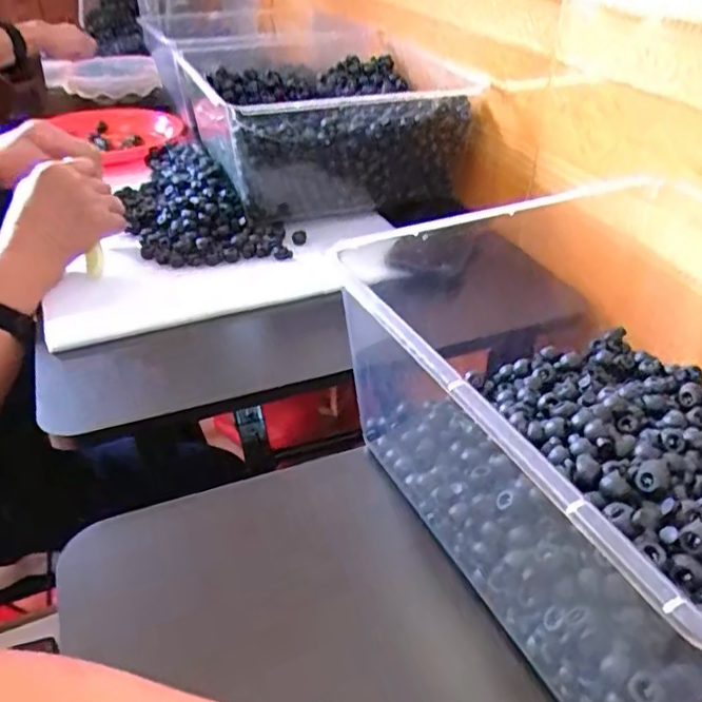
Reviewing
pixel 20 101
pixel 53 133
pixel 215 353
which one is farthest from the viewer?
pixel 20 101

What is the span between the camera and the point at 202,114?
102.9 centimetres

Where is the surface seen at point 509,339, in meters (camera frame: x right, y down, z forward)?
(0.146, -0.010, 0.599)

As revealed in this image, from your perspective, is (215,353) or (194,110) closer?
(215,353)

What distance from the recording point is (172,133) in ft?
3.405

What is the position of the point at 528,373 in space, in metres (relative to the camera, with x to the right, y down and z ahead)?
(0.133, 0.017, 0.487)

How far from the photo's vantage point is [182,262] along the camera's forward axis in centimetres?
65.7

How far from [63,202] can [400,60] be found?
51.3 cm

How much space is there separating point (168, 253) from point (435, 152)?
1.093 feet

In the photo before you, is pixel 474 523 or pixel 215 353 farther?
pixel 215 353

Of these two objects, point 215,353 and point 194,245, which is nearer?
point 215,353

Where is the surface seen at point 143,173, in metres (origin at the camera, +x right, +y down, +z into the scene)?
(-0.288, -0.247, 0.903)

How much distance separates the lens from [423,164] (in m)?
0.769

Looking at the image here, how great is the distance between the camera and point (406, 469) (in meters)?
0.422

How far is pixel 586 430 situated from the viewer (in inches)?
15.03

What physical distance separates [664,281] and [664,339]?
0.050m

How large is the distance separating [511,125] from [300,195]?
0.814 feet

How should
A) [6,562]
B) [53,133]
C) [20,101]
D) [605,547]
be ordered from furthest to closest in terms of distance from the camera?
[20,101]
[53,133]
[6,562]
[605,547]

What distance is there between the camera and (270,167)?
0.746m

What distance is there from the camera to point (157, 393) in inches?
22.88

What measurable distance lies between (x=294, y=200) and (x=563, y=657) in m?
0.540

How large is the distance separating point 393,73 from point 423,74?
4.8cm

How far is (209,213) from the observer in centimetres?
68.8
